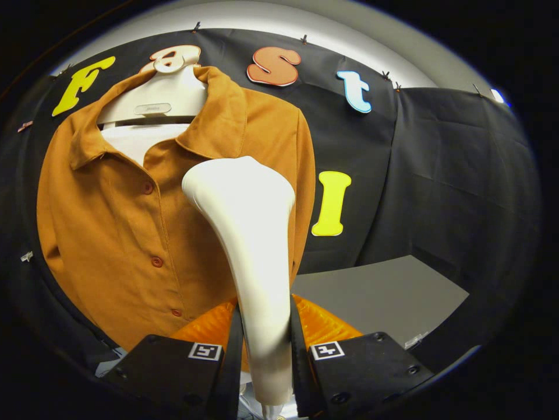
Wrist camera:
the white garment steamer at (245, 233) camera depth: 10.7 centimeters.
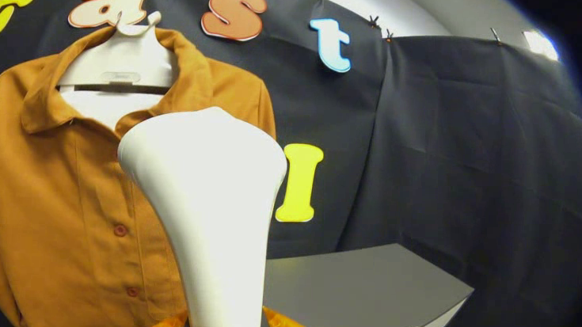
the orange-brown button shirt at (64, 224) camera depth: 19.9 centimeters.
